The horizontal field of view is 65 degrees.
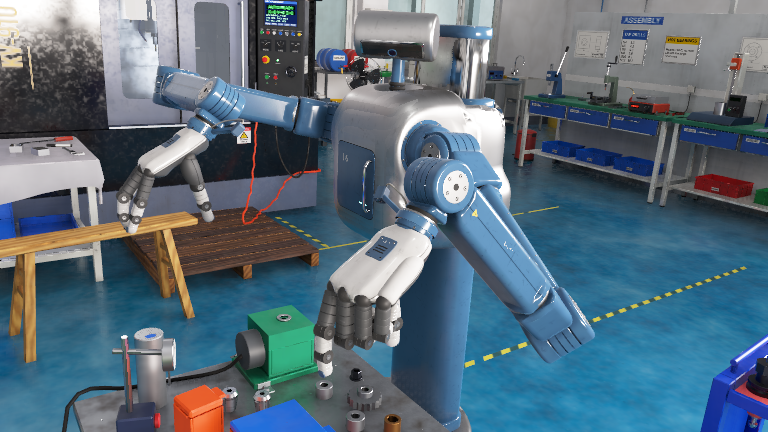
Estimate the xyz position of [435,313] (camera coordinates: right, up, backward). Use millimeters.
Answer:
(151, -286, -1783)

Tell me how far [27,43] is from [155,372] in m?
3.34

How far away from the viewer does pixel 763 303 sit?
12.313ft

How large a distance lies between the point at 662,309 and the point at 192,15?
3.59m

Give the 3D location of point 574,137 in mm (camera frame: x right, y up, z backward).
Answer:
(2328, 959, -7425)

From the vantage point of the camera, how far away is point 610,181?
684.7 cm

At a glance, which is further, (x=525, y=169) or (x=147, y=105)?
(x=525, y=169)

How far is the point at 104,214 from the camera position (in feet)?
13.79

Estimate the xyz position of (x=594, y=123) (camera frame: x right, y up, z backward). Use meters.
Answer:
(2.207, 0.970, -6.373)

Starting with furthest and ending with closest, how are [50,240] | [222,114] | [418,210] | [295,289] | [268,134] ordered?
[268,134], [295,289], [50,240], [222,114], [418,210]

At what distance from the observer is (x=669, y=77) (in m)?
6.35

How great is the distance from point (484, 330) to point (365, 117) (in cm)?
195.8

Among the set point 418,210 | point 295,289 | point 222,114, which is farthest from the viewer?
point 295,289

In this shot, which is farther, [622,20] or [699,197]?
[622,20]

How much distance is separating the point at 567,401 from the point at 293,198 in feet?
9.87

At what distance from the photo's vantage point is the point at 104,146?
13.359 feet

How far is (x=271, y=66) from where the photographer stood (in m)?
4.52

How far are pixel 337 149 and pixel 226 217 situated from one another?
9.761ft

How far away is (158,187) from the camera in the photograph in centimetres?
436.3

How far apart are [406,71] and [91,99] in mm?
5848

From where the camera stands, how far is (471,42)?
1.55m

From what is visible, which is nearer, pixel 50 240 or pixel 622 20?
pixel 50 240

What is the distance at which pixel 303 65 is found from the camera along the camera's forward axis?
14.819 ft
